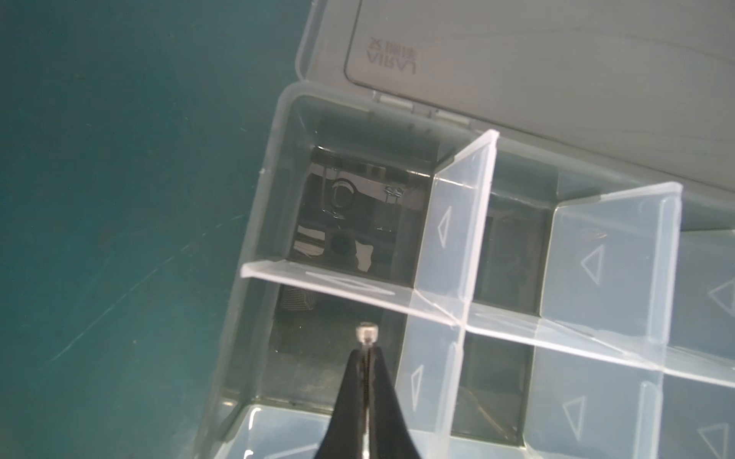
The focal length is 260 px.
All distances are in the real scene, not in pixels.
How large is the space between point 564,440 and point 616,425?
2.8 centimetres

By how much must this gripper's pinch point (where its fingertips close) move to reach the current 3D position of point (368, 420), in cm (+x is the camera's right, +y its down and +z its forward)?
(0.2, 0.3, -1.9)

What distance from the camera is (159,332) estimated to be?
128mm

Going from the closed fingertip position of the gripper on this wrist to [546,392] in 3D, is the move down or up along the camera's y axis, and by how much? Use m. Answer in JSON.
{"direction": "down", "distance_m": 0.028}

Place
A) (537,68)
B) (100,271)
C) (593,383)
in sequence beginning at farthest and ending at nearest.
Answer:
(537,68)
(100,271)
(593,383)

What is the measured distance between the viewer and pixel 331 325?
0.13m

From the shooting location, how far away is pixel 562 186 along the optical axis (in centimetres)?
12.2

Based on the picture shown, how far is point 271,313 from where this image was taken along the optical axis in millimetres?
129

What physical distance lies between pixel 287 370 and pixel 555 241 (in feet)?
0.51

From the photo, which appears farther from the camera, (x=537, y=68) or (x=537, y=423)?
(x=537, y=68)

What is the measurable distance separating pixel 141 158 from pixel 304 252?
9.5 cm

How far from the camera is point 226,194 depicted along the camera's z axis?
0.444ft

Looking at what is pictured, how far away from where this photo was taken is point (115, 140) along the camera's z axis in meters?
0.13

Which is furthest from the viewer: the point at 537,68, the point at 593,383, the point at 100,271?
the point at 537,68

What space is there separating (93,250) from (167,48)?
0.344ft

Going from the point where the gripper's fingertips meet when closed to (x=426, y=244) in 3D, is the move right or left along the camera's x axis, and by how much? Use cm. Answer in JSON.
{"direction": "right", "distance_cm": 3.3}

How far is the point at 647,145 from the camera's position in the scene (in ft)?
0.51

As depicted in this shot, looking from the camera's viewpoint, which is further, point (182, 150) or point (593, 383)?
point (182, 150)

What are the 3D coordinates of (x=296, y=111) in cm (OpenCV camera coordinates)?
(-2.6, -4.1, 10.2)

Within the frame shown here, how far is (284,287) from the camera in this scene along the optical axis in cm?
13.1

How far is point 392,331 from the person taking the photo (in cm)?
13.4

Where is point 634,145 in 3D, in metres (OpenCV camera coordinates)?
(0.162, -0.043, 0.153)

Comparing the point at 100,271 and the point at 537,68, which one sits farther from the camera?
the point at 537,68

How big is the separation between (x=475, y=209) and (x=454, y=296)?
0.03 metres

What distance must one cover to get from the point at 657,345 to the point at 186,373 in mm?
195

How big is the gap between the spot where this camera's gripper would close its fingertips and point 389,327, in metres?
0.04

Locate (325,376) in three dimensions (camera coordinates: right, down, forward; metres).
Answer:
(-0.019, 0.072, 0.131)
